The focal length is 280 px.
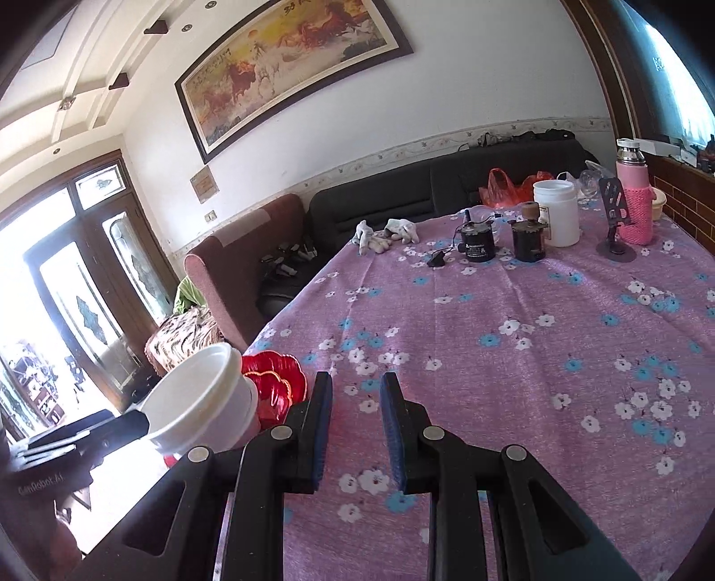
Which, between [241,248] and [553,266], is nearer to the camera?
[553,266]

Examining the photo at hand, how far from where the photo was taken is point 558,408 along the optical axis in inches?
7.10

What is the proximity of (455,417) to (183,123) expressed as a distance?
115.65 inches

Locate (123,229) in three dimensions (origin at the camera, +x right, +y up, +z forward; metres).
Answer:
(-2.672, 0.925, 2.253)

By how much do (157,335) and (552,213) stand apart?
285.9 centimetres

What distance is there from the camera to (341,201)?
163.4cm

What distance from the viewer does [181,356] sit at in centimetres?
181.8

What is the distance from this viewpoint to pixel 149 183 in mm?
2309

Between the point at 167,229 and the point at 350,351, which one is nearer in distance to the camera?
the point at 350,351

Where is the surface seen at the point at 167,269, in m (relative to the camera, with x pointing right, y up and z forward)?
(-2.297, 0.485, 2.805)

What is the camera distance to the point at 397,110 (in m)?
1.378

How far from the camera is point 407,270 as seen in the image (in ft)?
1.695

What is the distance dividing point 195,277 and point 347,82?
1528 millimetres

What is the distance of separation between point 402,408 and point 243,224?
1594 millimetres

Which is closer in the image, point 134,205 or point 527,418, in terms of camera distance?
point 527,418

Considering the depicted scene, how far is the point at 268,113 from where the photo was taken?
62.09 inches

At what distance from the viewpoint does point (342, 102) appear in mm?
1435
